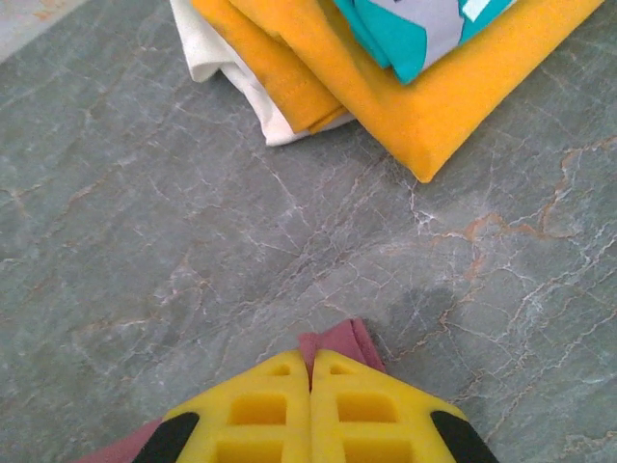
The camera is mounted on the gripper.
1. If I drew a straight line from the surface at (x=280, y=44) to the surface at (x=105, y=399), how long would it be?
0.187 meters
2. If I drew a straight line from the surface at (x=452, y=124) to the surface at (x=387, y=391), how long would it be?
0.113 meters
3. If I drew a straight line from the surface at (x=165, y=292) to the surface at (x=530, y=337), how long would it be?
0.165 meters
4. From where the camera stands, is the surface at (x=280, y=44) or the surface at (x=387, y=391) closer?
The surface at (x=387, y=391)
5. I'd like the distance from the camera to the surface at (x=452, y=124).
0.147 meters
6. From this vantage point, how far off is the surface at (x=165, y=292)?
0.190 meters
